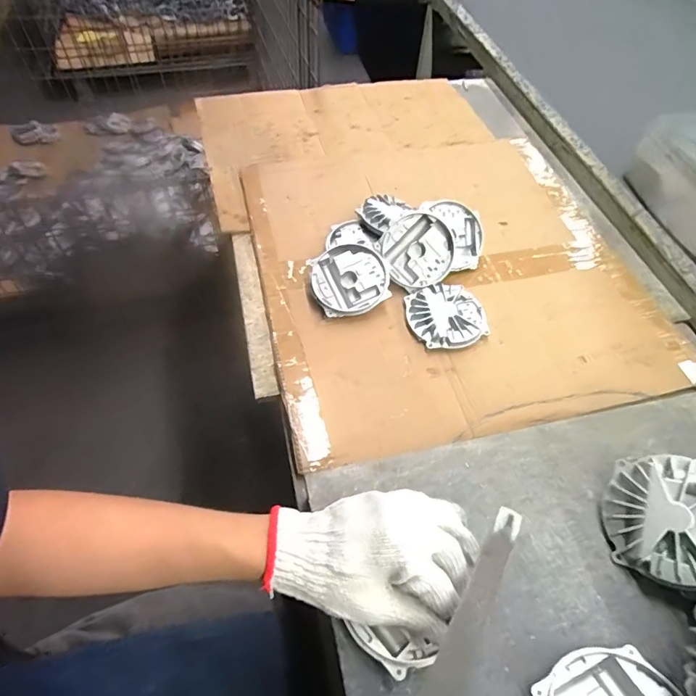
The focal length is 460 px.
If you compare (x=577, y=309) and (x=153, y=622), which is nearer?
(x=153, y=622)

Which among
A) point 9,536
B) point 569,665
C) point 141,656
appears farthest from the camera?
point 141,656

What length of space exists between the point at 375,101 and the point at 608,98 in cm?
155.5

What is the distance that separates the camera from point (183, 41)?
2.319 metres

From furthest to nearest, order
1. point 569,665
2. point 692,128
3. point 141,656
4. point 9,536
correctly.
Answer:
1. point 692,128
2. point 141,656
3. point 569,665
4. point 9,536

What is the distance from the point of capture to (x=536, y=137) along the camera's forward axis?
1003 millimetres

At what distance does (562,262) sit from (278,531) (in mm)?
628

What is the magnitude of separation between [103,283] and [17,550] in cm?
129.7

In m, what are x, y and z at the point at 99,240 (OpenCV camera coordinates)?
(-0.744, -0.322, 1.378)

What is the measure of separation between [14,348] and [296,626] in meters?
1.446

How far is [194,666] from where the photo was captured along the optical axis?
0.457 meters

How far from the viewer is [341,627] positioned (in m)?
0.383

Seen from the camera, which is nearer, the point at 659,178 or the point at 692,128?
the point at 659,178

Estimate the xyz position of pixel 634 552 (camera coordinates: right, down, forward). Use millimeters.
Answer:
(253, 181, 406)

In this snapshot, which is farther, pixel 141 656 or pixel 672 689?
pixel 141 656

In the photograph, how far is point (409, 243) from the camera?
0.678m

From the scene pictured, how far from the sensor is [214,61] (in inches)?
93.66

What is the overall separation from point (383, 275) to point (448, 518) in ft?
1.204

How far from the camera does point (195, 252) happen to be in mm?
1484

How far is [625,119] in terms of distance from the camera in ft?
6.719

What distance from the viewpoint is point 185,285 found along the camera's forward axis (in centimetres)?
150.8

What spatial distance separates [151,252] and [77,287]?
249mm

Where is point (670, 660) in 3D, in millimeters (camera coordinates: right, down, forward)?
(267, 259, 381)
